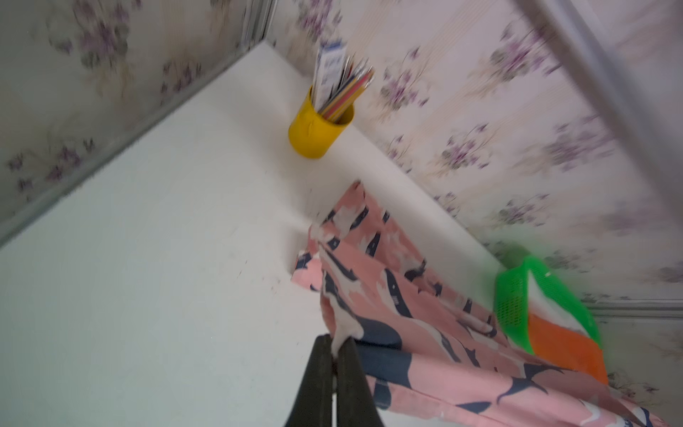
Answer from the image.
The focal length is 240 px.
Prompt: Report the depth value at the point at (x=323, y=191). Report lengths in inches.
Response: About 19.4 inches.

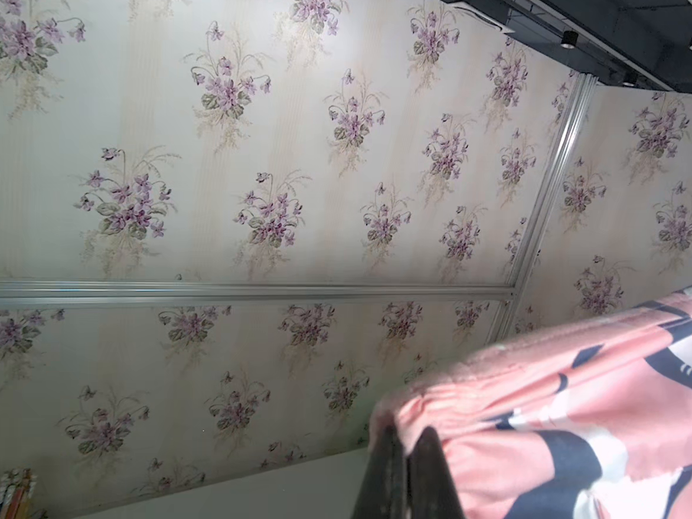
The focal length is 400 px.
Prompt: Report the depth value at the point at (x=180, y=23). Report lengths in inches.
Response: About 22.6 inches.

